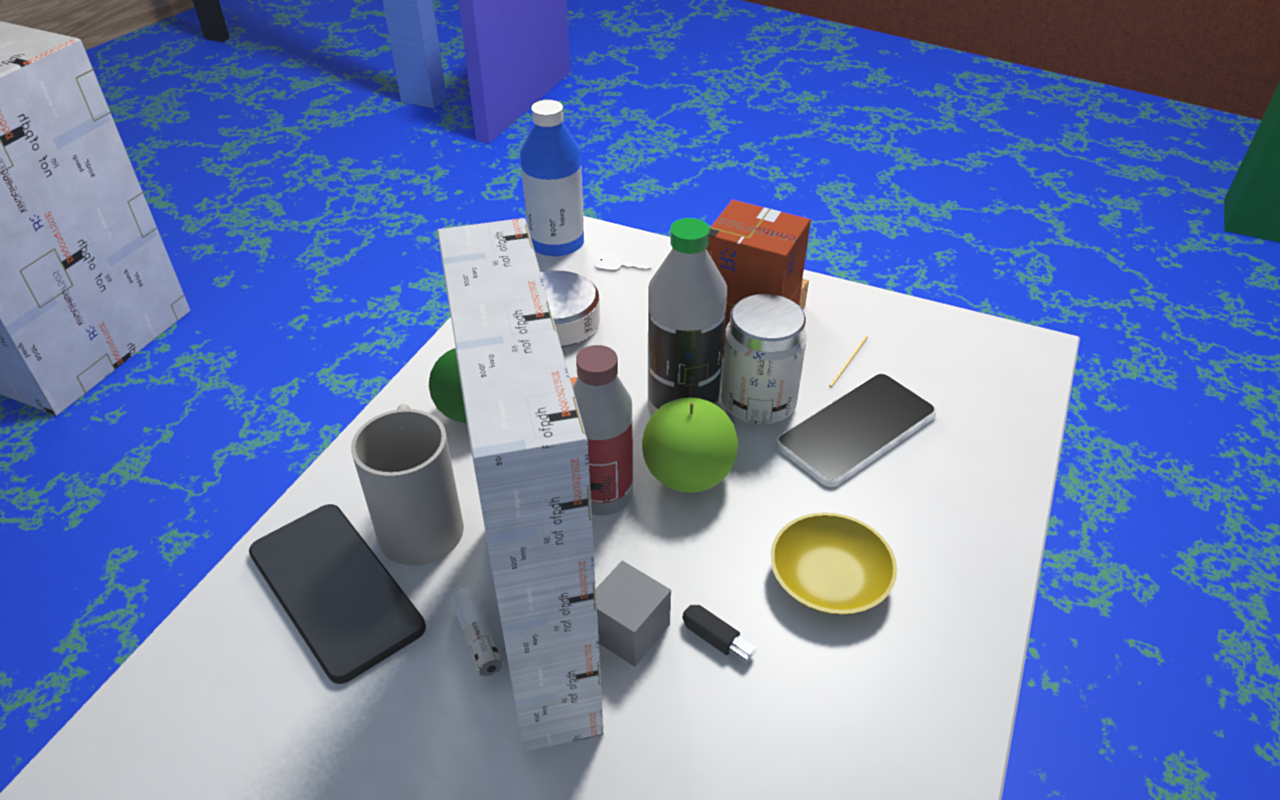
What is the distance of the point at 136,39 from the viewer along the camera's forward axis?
3.152m

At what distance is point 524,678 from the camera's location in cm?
56.1

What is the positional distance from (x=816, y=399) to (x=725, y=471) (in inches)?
6.05

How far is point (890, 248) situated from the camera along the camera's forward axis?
2259 mm

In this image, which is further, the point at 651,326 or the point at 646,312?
the point at 646,312

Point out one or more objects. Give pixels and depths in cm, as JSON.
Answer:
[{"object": "phone", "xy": [855, 429], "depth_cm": 82.4}, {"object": "bottle", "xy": [552, 183], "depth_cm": 96.8}]

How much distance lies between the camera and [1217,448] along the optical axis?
1779 mm

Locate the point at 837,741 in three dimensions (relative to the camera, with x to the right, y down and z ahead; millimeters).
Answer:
(129, 222, 625)

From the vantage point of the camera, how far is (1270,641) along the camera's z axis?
1.478m

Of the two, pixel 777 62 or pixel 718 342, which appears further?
pixel 777 62

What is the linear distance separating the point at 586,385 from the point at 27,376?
1.556m

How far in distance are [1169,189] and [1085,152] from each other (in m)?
0.243

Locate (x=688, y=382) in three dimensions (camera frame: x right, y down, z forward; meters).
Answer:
(0.040, -0.015, 0.798)

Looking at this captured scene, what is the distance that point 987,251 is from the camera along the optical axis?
224.9 centimetres

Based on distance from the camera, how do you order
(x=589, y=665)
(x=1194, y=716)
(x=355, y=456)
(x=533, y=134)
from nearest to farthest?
1. (x=589, y=665)
2. (x=355, y=456)
3. (x=533, y=134)
4. (x=1194, y=716)

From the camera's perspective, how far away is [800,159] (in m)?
2.567

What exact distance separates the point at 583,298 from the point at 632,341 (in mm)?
62

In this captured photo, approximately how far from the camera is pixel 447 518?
71.6 cm
